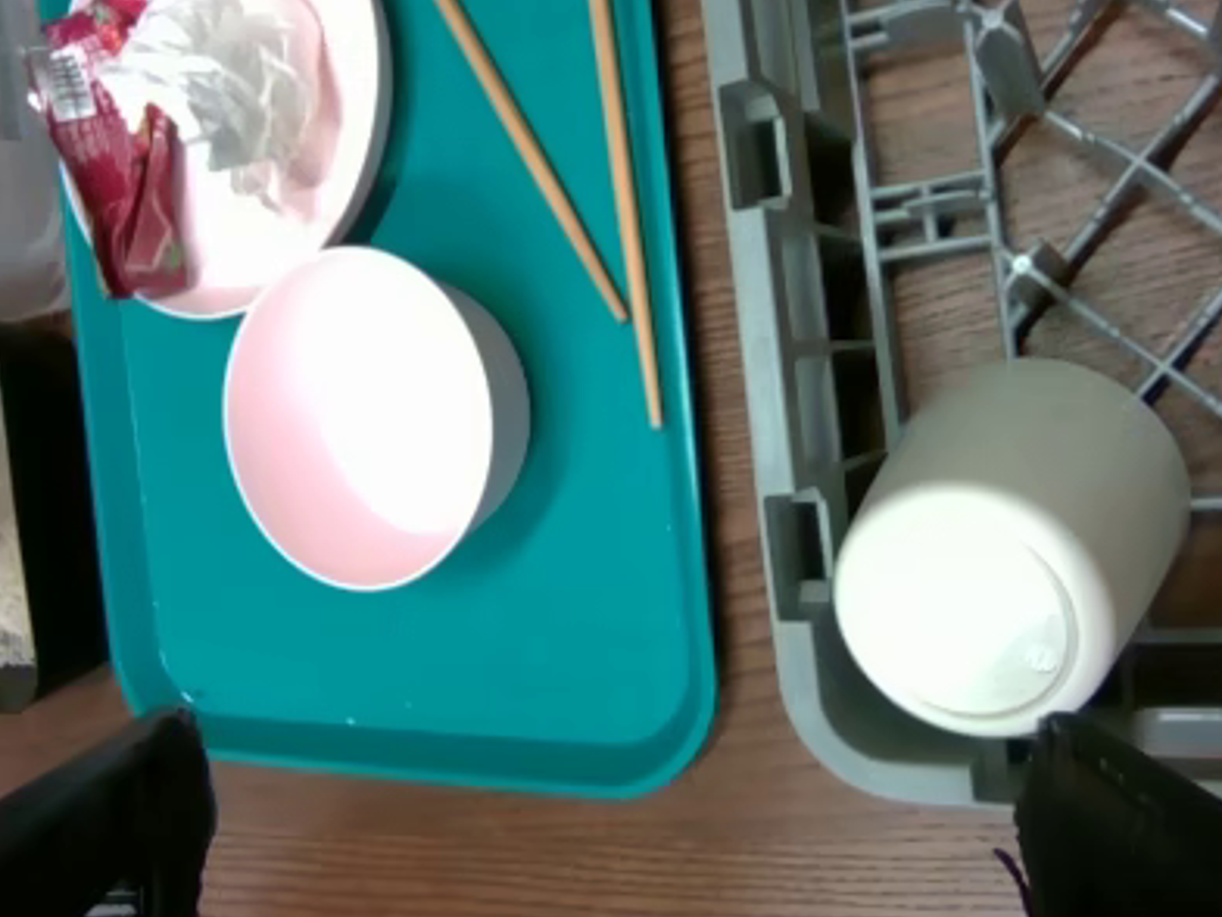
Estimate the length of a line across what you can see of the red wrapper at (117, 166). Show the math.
Physical size ≈ 13.0 cm
Edge pixels: (82, 12), (147, 297)
Size in the image = √((147 − 82)² + (297 − 12)²) = 292 px
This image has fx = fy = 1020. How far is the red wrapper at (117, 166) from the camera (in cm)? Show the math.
Depth = focal length × physical size ÷ size in the image = 1020 × 13.0 ÷ 292 = 45.4 cm
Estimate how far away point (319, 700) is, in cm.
43.2
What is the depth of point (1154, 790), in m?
0.075
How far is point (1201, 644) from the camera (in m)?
0.273
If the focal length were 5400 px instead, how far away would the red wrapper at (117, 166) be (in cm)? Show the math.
Depth = focal length × physical size ÷ size in the image = 5400 × 13.0 ÷ 292 = 240.4 cm
